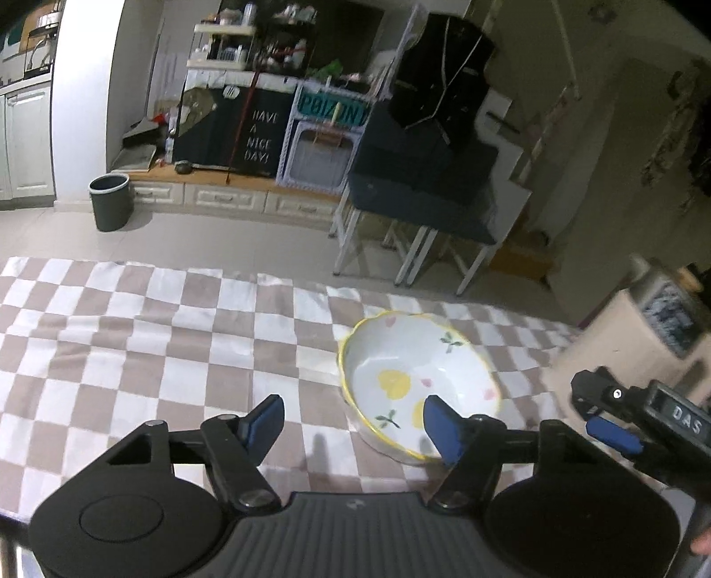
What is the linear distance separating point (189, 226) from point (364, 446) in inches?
67.99

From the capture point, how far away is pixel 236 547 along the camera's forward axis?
4.4 cm

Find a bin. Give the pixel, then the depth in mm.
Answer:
[110,202], 1272 mm

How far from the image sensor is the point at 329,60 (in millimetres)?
1415

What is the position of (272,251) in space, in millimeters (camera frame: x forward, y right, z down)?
(1638, -421, -373)

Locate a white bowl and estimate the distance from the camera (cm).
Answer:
(418,378), 30.6 cm

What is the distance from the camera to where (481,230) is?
5.432ft

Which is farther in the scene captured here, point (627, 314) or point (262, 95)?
point (262, 95)

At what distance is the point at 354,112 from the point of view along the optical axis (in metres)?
1.422

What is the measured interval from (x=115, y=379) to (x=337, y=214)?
1719 mm

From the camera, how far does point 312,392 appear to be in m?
0.269

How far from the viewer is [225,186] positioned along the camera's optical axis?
5.161 ft

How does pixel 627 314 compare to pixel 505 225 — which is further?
pixel 505 225

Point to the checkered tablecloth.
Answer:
(133, 347)

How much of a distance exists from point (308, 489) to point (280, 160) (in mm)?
1716

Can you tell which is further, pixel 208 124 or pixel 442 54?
pixel 208 124

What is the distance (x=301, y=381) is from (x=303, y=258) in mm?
1469

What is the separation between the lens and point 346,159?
1.596 meters

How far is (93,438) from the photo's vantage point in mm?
175

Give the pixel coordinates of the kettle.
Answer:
[658, 329]

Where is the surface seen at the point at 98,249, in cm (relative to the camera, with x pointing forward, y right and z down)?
(127.3, -129.0, -37.9)
